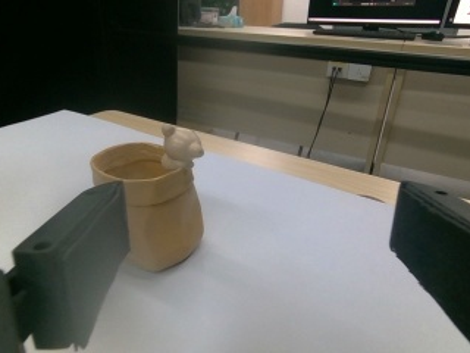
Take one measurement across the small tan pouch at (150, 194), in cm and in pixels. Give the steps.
Real size ≈ 10.7 cm
Opposite edges: (128, 144), (179, 261)
Size in pixels = √((179 − 128)² + (261 − 144)²) = 128 px
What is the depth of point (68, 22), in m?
1.116
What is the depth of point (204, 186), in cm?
36.1
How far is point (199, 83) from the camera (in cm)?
173.9
